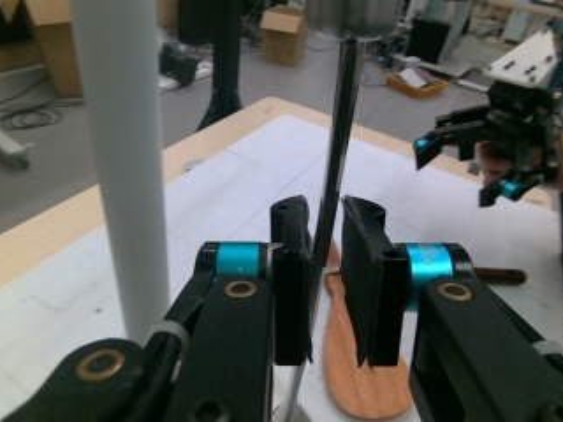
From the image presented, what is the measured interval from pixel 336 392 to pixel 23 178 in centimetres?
163.2

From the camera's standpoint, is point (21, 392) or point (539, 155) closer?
point (21, 392)

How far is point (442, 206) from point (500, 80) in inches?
9.48

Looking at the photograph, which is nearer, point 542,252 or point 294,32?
point 542,252

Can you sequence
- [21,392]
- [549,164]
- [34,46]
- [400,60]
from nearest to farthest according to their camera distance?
[21,392], [549,164], [34,46], [400,60]

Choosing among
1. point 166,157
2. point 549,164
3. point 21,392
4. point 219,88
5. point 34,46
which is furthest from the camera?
point 34,46

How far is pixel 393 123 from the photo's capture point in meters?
2.369

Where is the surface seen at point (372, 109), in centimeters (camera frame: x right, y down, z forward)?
(60.1, -67.1, 252.0)

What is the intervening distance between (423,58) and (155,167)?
3.756 m

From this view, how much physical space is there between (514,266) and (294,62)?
285.9 centimetres

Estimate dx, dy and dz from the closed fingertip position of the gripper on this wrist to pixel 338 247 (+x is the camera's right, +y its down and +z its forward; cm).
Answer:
(5.7, 3.6, 34.3)

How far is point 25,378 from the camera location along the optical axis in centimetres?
29.8

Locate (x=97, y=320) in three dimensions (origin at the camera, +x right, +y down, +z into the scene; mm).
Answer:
(-166, 99, 345)

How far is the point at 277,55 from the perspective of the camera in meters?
3.025

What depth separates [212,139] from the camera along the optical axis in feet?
2.163

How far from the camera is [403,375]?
330 millimetres

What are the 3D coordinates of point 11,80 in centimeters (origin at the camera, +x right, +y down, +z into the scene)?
(-154.0, -74.8, 218.1)

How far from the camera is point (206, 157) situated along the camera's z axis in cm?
61.1

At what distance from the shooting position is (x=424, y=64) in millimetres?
3310

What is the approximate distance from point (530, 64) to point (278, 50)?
2899 millimetres

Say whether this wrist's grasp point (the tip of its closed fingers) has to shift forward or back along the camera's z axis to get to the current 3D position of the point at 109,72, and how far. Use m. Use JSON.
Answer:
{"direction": "back", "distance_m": 0.022}

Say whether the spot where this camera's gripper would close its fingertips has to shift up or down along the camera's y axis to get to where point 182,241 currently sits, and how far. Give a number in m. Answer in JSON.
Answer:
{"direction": "down", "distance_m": 0.028}

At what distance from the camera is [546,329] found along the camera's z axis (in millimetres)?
402

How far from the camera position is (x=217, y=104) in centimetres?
155.2

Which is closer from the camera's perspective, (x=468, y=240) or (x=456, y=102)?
(x=468, y=240)

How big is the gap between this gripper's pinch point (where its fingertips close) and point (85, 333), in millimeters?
304

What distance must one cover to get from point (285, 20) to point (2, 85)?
6.159 ft
